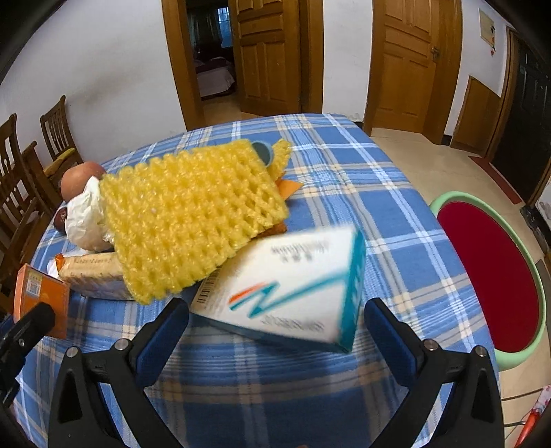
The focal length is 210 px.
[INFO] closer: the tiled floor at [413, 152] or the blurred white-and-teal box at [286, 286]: the blurred white-and-teal box
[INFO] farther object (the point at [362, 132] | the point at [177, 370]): the point at [362, 132]
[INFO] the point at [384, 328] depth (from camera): 3.2 in
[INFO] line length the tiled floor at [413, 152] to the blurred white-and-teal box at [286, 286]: 72.6 in
